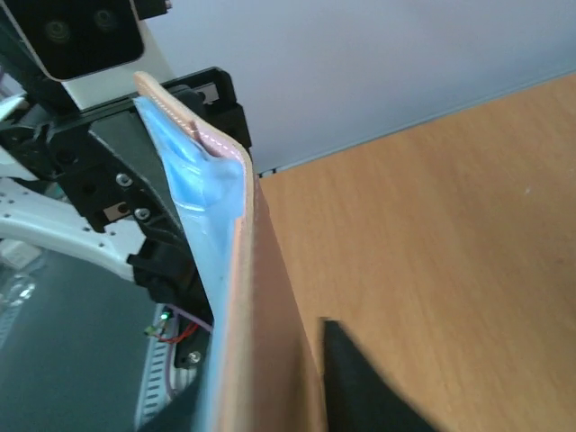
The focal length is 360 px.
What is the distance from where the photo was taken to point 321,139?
710 mm

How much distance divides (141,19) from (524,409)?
1.385ft

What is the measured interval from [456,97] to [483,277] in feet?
1.289

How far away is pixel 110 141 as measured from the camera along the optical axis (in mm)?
149

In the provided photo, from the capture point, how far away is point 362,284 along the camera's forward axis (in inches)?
18.15

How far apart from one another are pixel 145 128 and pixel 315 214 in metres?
0.433

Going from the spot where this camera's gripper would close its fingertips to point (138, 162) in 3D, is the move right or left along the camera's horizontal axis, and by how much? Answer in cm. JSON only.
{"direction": "left", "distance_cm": 6.0}

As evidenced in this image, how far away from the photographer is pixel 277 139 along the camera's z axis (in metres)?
0.707

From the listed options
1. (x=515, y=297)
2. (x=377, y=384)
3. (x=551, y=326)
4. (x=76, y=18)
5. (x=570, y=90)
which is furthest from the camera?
(x=570, y=90)

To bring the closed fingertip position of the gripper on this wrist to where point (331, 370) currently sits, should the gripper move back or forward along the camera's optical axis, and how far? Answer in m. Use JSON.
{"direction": "back", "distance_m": 0.030}

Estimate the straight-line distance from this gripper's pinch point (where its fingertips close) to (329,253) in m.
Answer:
0.421

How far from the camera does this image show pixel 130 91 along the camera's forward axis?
172 mm

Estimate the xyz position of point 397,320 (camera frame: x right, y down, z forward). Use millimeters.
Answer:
(132, 127, 415)

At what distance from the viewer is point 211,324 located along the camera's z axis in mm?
495

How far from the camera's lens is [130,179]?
0.489 feet

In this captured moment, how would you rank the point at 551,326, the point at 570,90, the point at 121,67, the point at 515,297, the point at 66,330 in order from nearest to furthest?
the point at 121,67 < the point at 551,326 < the point at 515,297 < the point at 570,90 < the point at 66,330

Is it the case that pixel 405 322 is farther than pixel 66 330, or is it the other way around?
pixel 66 330

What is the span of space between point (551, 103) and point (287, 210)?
440 mm

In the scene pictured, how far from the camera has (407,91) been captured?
64.2cm

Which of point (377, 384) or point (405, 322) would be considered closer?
point (377, 384)

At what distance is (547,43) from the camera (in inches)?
23.46

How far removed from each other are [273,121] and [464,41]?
0.354 metres

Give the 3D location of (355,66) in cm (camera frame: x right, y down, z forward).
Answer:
(11.9, -25.2, 60.4)

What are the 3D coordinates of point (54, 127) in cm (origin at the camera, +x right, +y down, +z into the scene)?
(-10.5, -3.9, 16.0)

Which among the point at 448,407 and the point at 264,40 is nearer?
the point at 448,407

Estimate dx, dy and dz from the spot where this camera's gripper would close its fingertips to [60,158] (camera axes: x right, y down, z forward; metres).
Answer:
(-0.104, -0.059, 0.065)

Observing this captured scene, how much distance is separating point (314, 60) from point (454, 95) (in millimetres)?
274
